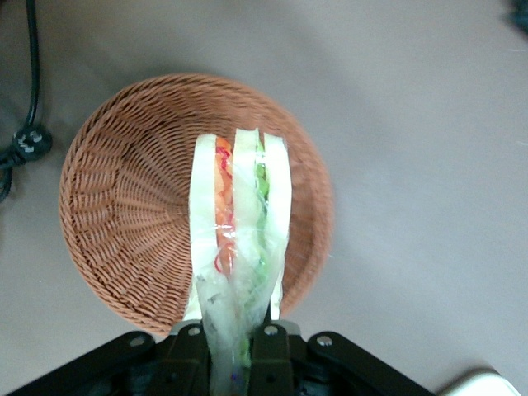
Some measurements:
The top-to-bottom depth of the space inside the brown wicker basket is 45 millimeters.
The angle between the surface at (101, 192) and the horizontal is 56 deg.
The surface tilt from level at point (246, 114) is 56 deg.
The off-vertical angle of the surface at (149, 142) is 82 deg.
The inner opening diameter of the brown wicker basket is 269 millimeters.
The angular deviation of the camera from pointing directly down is 11 deg.
